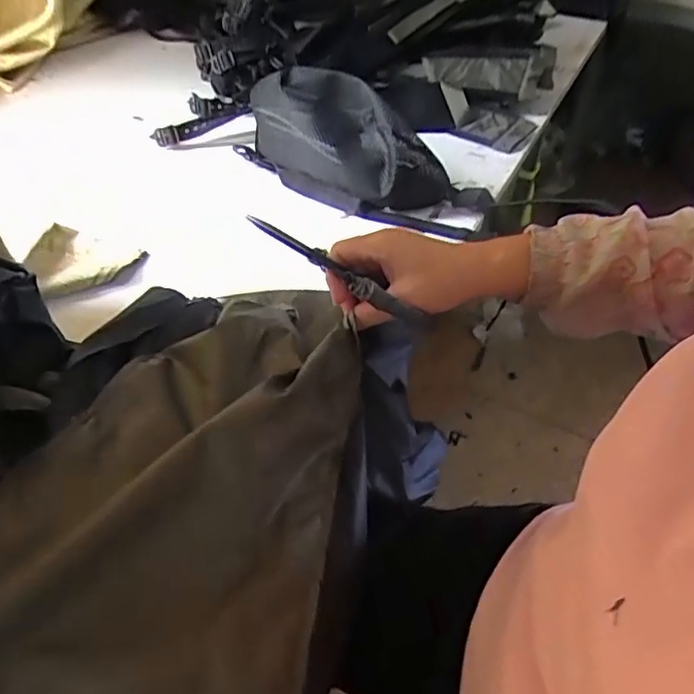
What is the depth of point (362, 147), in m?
0.674
